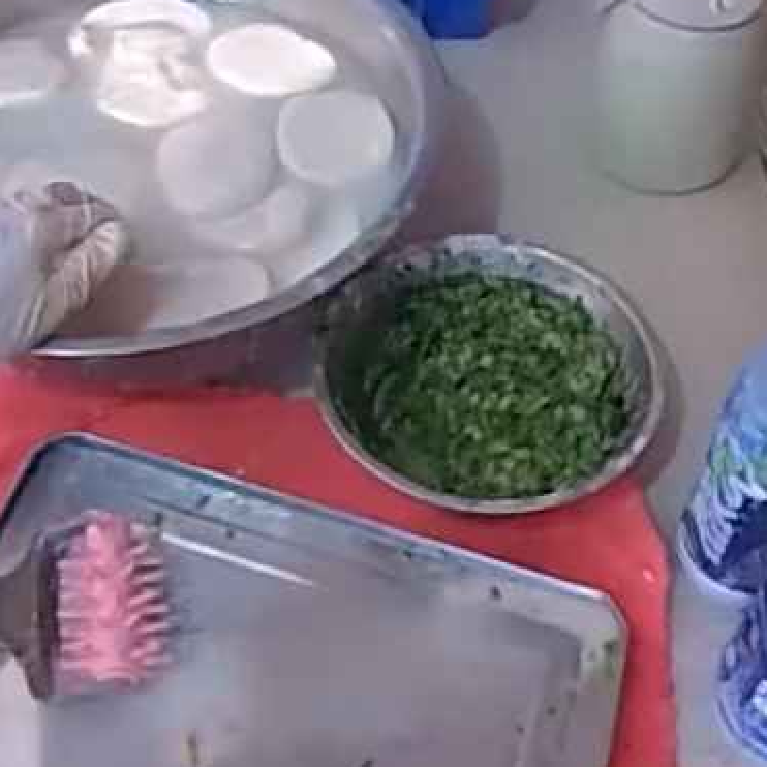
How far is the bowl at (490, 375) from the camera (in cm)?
68.4
